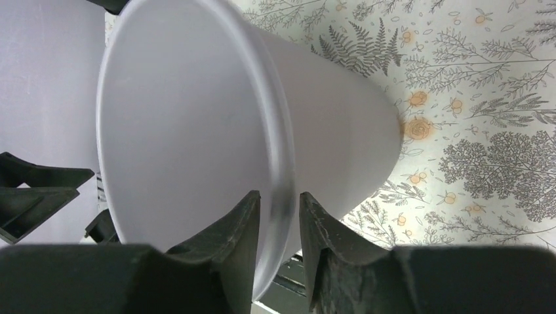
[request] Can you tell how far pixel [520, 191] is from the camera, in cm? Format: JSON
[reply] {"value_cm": 32.3}
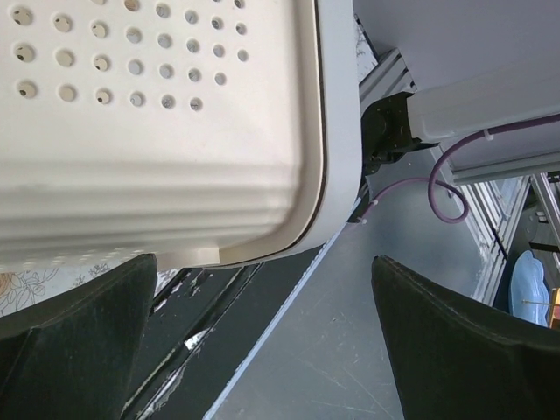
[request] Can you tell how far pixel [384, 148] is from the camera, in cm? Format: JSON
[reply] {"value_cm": 45.3}
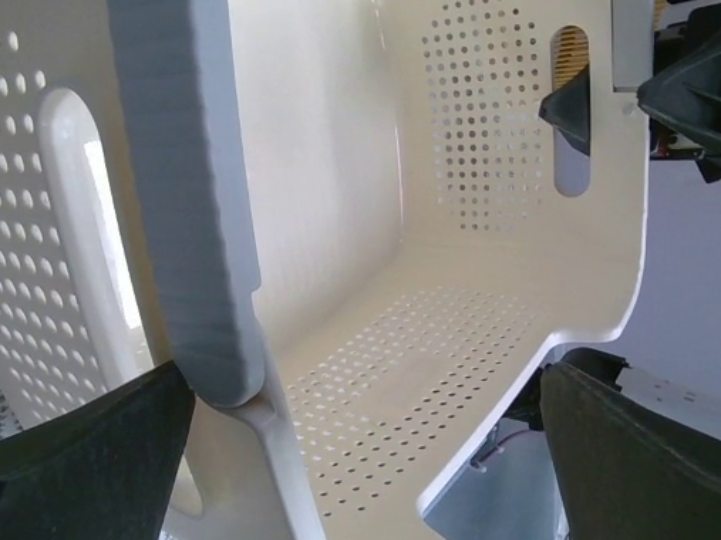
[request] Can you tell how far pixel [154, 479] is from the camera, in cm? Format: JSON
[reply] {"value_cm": 12.3}
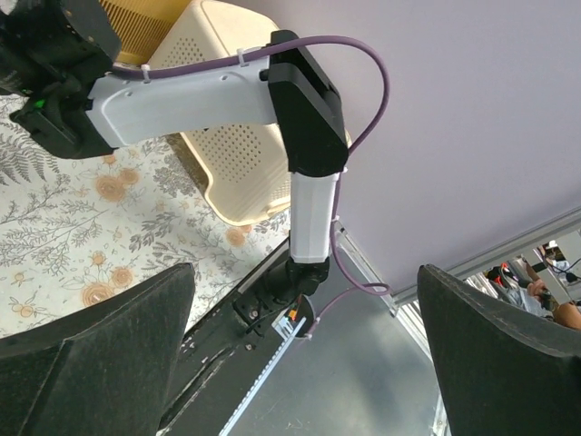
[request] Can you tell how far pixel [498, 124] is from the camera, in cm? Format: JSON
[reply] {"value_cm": 71.3}
